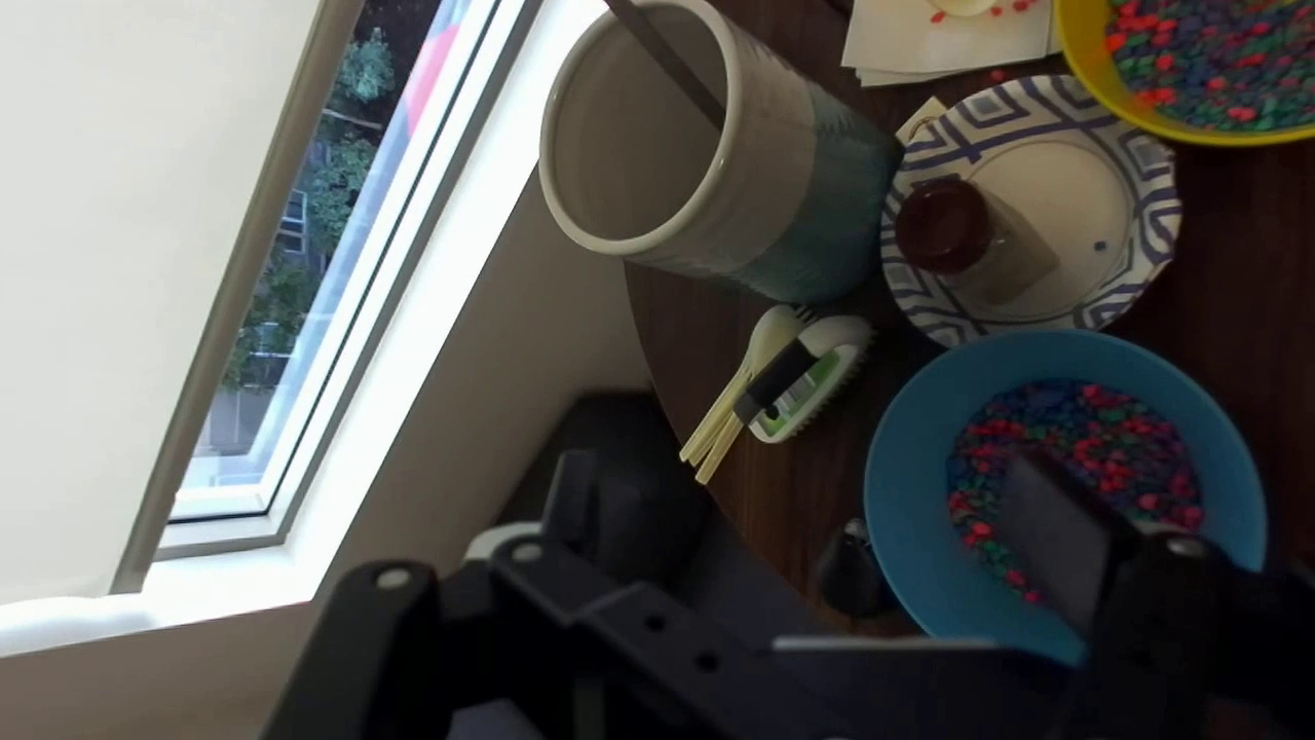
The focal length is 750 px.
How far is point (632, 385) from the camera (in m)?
1.546
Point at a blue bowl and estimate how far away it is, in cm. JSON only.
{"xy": [914, 482], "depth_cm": 42.9}
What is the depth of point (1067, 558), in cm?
13.4
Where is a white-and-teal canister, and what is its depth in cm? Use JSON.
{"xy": [760, 174], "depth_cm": 35.5}
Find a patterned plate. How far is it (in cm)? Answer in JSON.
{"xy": [1157, 210], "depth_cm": 36.2}
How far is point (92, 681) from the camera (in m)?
1.109
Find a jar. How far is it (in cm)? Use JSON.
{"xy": [944, 226], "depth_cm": 35.0}
